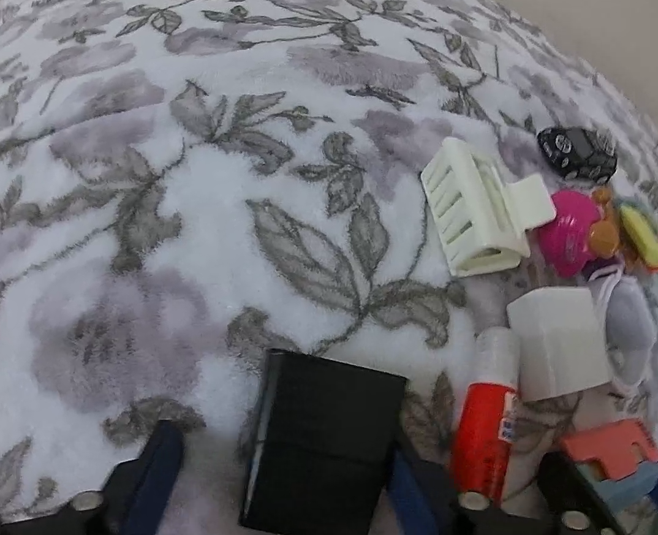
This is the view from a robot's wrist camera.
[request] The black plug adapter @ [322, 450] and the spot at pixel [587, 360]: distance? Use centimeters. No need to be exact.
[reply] approx. 11 centimeters
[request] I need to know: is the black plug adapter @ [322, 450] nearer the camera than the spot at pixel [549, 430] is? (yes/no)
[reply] yes
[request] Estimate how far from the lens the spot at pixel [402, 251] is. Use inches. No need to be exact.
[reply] approx. 6 inches
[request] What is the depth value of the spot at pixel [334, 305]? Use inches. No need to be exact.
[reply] approx. 5 inches
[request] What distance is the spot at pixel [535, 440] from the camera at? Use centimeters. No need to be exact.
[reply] approx. 13 centimeters
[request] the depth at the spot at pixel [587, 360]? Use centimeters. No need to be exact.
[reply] approx. 12 centimeters
